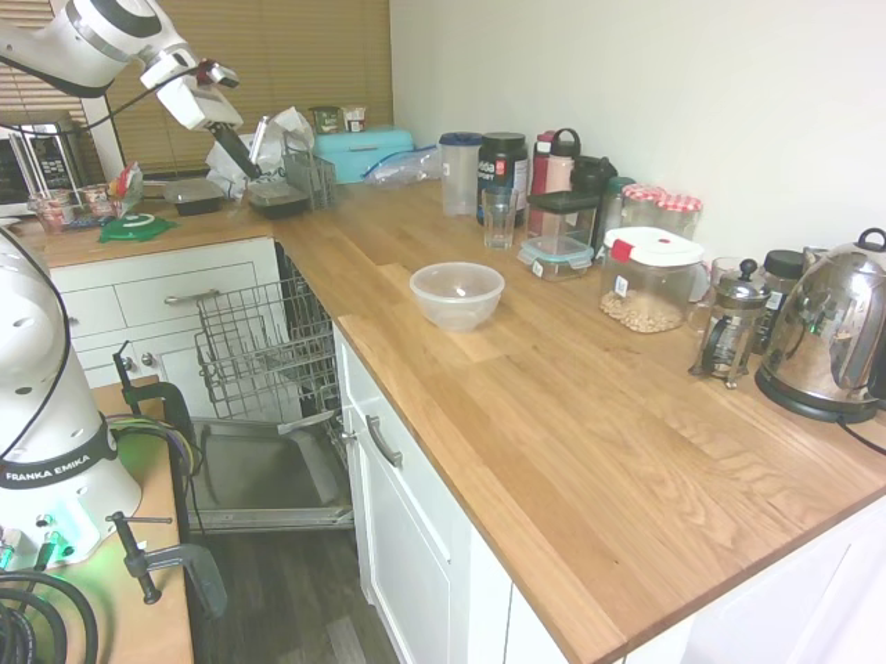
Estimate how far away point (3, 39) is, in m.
0.696
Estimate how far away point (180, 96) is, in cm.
81.1
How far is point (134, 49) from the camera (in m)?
0.794
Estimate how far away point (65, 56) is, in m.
0.770
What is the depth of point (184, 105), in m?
0.815
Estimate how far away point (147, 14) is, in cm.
78.8
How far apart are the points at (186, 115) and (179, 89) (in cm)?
3.8
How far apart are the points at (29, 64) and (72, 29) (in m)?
0.075
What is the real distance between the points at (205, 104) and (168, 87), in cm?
6.3
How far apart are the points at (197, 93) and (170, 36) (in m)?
0.090
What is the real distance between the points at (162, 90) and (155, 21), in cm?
9.9
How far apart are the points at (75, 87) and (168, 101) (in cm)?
13.4
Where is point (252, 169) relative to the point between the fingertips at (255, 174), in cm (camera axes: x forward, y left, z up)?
-1.2, 0.1, 0.6
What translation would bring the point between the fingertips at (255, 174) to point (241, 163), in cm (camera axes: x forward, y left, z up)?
-1.8, 1.7, 1.4
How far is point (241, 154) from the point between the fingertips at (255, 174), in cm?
4.1
